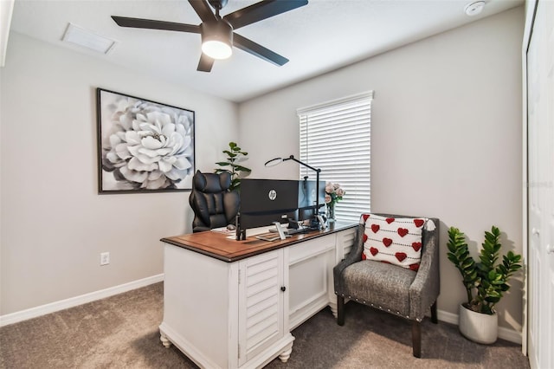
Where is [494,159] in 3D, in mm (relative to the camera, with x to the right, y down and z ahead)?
(1711, -194, 1981)

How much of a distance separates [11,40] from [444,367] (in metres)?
4.14

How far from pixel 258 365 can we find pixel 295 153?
7.91 ft

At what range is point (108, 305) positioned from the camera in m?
2.48

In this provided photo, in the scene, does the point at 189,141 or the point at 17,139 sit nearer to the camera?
the point at 17,139

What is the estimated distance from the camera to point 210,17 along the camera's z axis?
152cm

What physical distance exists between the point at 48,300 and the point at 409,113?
3801mm

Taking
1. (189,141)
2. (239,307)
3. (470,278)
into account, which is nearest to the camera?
(239,307)

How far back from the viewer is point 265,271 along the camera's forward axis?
159cm

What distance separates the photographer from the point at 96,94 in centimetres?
262

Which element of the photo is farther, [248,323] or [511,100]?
[511,100]

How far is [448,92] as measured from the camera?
2.18 meters

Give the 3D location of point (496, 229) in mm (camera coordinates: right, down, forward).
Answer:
(1602, 325, 1841)

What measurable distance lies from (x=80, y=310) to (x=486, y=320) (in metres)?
3.41

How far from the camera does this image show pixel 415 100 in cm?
235

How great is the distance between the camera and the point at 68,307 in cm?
242

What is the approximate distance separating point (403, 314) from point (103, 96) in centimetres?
336

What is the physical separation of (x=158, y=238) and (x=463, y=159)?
10.9 feet

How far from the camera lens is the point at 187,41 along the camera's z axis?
232 centimetres

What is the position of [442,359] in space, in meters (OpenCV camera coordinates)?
(1.11, 1.17, 1.69)

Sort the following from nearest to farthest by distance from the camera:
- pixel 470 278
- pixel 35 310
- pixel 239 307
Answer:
pixel 239 307, pixel 470 278, pixel 35 310

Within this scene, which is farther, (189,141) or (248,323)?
(189,141)

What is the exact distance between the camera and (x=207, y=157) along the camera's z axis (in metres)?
3.65
